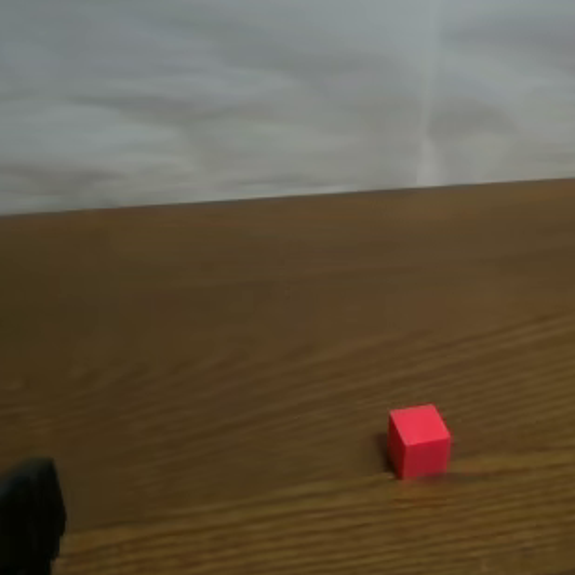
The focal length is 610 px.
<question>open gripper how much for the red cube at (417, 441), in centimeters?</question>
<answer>3.3 cm</answer>
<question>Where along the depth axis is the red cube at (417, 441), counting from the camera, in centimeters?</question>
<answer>Estimated at 31.0 cm.</answer>
